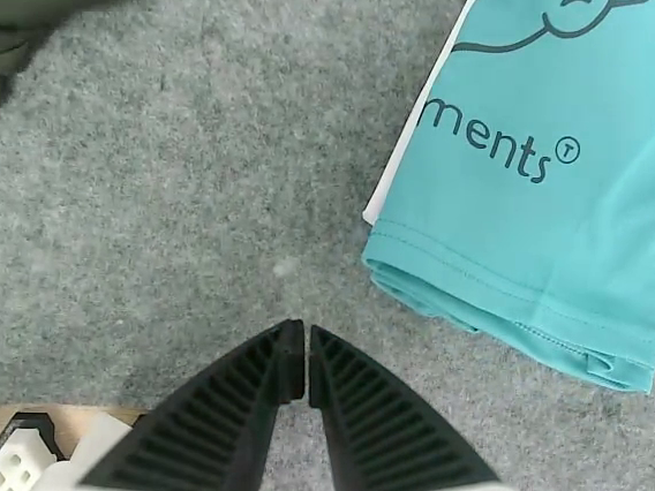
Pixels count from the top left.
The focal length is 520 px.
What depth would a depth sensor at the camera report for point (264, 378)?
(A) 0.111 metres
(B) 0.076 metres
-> A
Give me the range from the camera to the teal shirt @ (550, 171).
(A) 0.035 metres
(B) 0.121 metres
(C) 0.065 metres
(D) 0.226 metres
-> D
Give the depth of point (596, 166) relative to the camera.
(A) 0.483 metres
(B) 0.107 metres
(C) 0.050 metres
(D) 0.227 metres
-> D
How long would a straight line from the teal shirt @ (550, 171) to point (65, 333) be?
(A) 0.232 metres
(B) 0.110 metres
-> A
